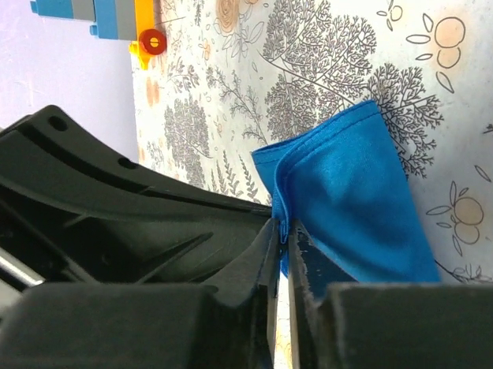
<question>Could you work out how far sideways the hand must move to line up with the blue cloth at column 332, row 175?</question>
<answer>Something like 20 mm right.</answer>
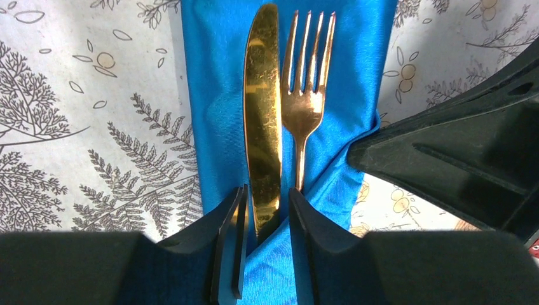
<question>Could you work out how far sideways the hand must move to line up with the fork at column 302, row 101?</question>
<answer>Something like 18 mm right.</answer>
